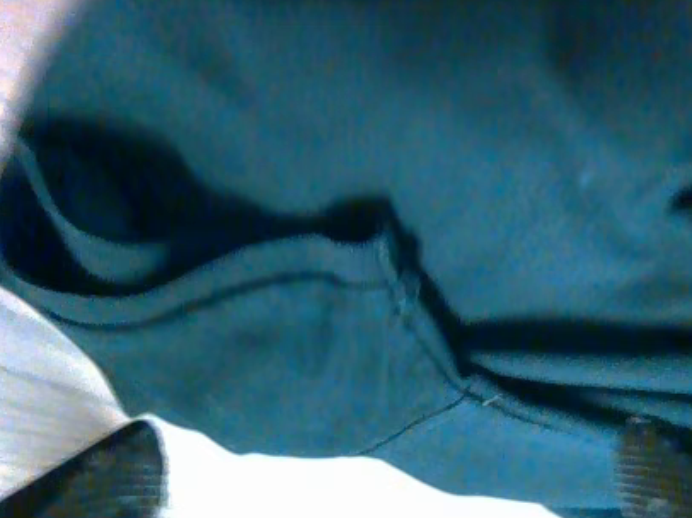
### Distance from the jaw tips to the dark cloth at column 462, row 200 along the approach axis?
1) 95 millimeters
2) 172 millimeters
1)

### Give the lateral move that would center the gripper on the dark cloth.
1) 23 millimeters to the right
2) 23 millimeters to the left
1)

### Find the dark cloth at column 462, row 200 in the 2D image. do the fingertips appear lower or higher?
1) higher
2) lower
2)

